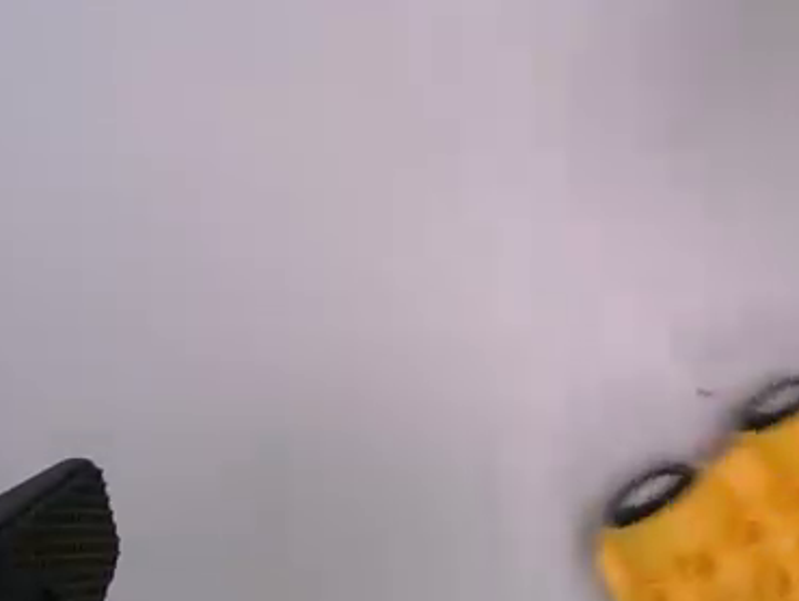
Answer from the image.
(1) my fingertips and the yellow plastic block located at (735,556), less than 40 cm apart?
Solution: Yes
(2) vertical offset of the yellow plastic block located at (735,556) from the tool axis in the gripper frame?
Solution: 11.4 cm down
